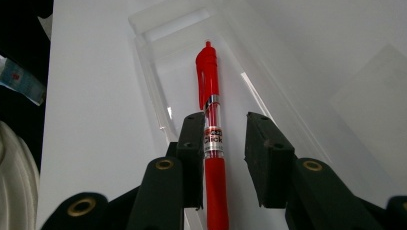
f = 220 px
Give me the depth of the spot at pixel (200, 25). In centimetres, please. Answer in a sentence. The depth of the spot at pixel (200, 25) is 19 cm.
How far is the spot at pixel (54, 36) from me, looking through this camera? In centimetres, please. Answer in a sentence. In this image, the depth of the spot at pixel (54, 36) is roughly 23 cm.
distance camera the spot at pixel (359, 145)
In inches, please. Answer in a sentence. From the viewpoint of this photo, the spot at pixel (359, 145) is 5 in away.
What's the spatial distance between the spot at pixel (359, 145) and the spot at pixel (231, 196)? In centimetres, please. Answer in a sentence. The spot at pixel (359, 145) and the spot at pixel (231, 196) sit about 8 cm from each other.
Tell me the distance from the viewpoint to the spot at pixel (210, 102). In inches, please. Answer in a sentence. The spot at pixel (210, 102) has a depth from the camera of 6 in.
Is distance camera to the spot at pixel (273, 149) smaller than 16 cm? Yes
